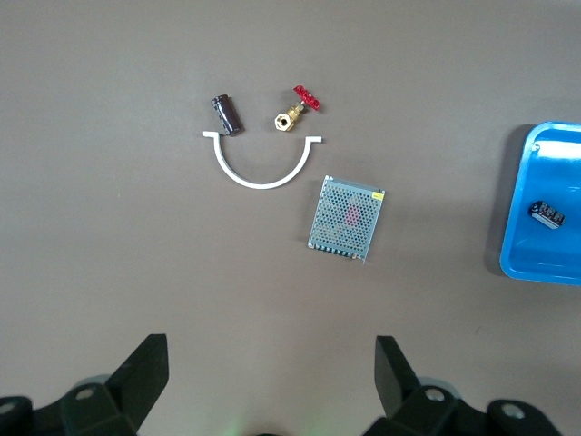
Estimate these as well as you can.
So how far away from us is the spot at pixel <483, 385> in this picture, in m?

~0.673 m.

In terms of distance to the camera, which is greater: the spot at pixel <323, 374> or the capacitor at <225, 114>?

The spot at pixel <323, 374>.

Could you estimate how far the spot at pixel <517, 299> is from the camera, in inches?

~25.2 in.

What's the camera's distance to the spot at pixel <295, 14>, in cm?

~56.9 cm.

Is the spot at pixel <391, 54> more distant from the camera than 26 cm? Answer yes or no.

Yes.

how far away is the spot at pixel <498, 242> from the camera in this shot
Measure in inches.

~24.5 in.

